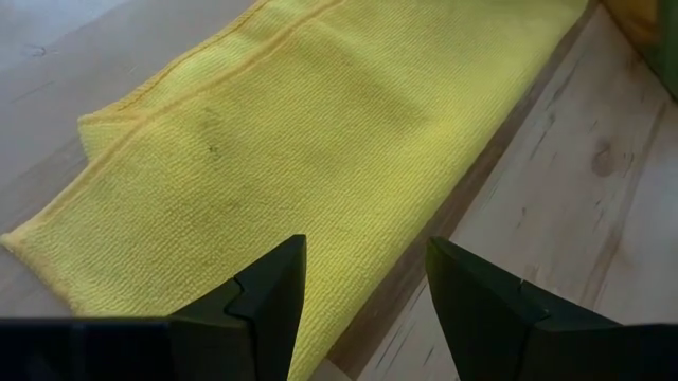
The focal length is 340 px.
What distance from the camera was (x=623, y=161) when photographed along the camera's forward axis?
253mm

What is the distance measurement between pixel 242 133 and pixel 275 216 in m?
0.049

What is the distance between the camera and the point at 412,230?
0.193 metres

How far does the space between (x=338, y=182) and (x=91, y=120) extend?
12.7cm

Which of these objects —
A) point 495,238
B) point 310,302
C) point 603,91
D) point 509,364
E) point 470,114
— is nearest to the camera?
point 509,364

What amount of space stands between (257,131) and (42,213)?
0.339 feet

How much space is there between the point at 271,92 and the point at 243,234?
0.272ft

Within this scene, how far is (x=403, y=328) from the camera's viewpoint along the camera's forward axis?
176 millimetres

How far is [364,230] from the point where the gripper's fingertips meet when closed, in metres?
0.077

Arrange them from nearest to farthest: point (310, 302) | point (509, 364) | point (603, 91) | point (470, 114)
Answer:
point (509, 364), point (310, 302), point (470, 114), point (603, 91)

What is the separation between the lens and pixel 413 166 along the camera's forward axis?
205mm

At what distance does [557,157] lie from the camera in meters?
0.238

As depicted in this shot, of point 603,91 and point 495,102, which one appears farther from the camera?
point 603,91

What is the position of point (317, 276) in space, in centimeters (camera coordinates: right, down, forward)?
(-1.2, 4.2, 17.2)

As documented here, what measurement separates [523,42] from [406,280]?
211mm

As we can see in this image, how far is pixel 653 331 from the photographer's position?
0.038 metres

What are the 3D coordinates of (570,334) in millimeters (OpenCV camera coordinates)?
(33, 20, 49)

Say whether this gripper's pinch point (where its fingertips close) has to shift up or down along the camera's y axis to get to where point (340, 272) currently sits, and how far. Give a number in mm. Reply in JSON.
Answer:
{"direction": "down", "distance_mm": 21}

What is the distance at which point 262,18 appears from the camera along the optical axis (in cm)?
20.9

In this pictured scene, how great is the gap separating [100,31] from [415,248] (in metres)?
0.207

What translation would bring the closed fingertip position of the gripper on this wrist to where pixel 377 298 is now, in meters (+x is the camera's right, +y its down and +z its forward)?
(0.009, 0.035, 0.068)

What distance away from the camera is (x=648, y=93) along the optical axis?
0.285 meters

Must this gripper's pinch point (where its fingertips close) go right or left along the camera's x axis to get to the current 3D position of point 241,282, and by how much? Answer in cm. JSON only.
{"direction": "left", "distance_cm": 3.1}

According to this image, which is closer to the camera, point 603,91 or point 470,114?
point 470,114

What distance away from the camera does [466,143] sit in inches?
8.69

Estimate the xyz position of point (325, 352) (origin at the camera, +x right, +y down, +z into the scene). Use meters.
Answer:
(-0.007, 0.076, 0.163)

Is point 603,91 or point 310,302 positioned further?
point 603,91
